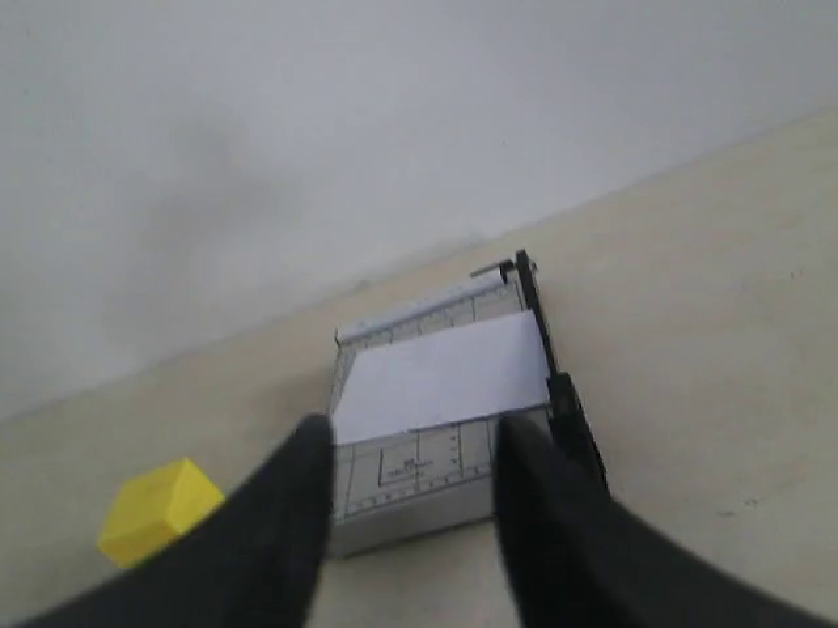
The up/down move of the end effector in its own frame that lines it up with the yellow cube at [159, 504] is 24.6cm down.
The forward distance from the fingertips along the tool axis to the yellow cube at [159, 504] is 29.5cm.
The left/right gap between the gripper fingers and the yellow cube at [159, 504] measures 18.6cm left.
